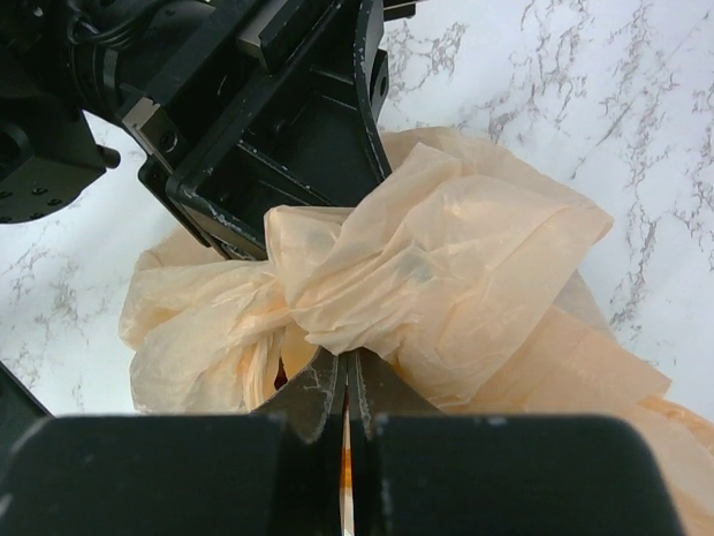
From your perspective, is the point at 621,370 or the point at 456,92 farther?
the point at 456,92

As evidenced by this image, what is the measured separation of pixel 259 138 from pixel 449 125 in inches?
10.74

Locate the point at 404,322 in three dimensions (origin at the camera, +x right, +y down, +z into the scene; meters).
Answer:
(0.012, 0.014, 0.117)

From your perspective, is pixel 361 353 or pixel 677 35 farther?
pixel 677 35

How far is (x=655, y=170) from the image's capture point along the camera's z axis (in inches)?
14.28

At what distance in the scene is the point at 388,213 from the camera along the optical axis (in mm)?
130

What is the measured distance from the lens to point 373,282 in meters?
0.120

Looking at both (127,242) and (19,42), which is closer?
(19,42)

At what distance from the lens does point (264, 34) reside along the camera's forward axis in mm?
135

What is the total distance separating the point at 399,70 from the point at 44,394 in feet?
1.349

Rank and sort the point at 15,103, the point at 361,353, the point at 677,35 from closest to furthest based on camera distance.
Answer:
the point at 361,353
the point at 15,103
the point at 677,35

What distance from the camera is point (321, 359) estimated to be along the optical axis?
0.110m

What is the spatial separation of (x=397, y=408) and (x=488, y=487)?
50mm

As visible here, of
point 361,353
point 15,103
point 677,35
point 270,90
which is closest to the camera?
point 361,353

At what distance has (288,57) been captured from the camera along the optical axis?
0.143 metres

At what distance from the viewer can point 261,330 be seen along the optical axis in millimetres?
138

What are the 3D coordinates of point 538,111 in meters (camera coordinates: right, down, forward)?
(0.151, -0.131, 0.375)

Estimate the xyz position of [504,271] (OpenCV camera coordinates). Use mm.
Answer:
(39, 1, 119)

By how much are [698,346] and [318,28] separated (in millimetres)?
367

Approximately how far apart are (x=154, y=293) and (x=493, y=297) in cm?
10.9

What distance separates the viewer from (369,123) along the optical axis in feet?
0.478

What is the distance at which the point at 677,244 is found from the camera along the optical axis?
355 millimetres

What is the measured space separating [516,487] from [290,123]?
14.1cm
